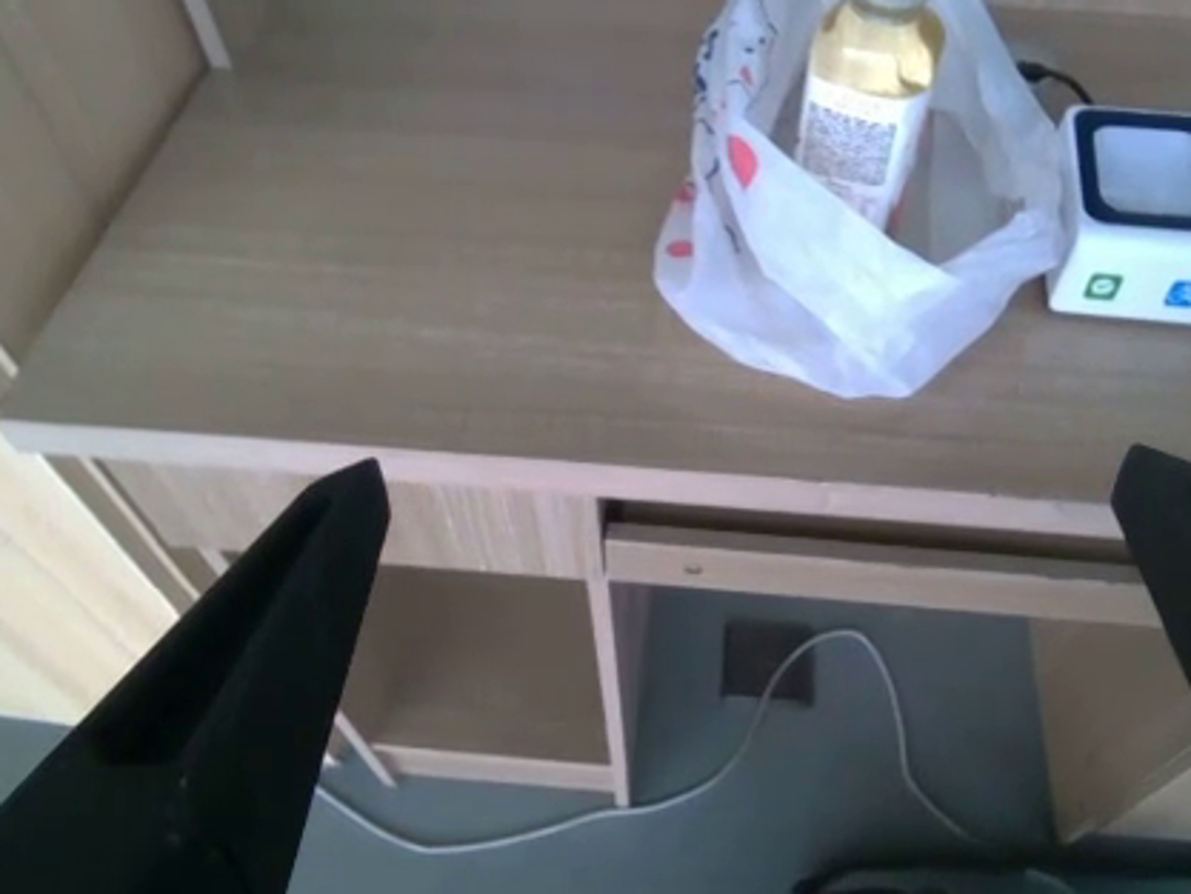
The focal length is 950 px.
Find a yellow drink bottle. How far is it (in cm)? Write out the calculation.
Position in the image: (861, 95)
Endpoints: (802, 92), (923, 116)
Size in pixels = sqrt((923 - 802)^2 + (116 - 92)^2) = 123 px
Physical size: about 5.9 cm
Depth = focal length * physical size / size in pixels = 950 * 5.9 / 123 = 45.6 cm
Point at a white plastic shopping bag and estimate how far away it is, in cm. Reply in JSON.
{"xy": [846, 281], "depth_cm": 44.1}
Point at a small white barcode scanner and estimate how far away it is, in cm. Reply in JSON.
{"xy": [1152, 209], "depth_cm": 49.9}
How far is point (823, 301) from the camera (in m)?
0.454
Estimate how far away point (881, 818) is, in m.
1.063
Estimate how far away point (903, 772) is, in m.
1.093
